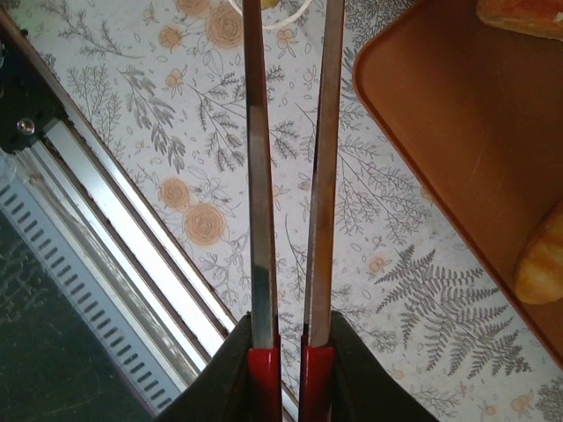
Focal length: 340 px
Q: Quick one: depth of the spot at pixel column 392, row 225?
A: 12.0 in
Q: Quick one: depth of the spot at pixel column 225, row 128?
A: 12.3 in
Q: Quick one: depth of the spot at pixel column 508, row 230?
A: 11.4 in
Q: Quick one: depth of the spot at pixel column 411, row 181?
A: 11.7 in
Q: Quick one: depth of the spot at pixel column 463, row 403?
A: 12.3 in
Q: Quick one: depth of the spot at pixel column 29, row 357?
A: 13.8 in
